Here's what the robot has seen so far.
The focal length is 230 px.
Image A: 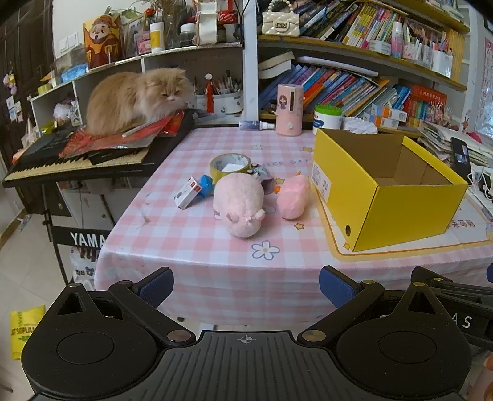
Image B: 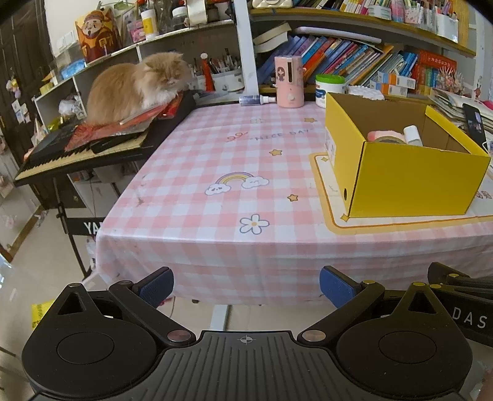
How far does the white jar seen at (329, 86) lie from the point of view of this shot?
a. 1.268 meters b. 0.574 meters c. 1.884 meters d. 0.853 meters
b
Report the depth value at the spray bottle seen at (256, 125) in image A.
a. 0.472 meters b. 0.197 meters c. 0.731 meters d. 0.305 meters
c
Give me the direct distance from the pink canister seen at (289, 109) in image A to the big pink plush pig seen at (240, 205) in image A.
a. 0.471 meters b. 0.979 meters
a
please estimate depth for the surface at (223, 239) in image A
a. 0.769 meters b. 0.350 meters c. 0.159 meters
b
